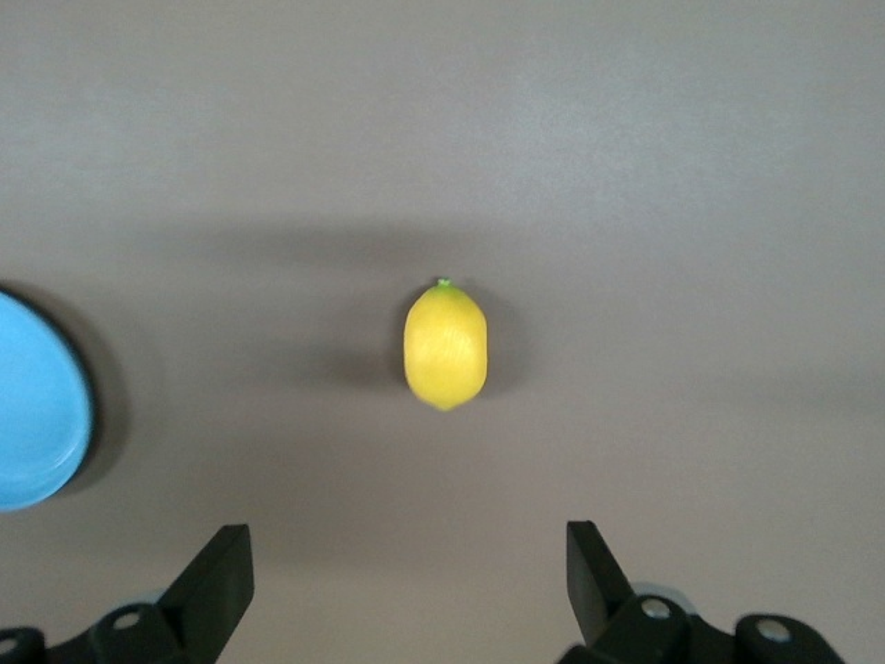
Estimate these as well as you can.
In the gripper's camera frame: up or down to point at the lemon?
up
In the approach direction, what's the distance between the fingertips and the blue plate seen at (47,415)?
roughly 28.0 centimeters
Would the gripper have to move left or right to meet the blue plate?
left
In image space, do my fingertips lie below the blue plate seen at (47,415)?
yes
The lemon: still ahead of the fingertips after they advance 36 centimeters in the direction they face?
no
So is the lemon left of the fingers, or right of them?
right
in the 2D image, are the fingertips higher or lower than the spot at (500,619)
higher
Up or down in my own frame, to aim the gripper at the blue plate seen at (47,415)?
down
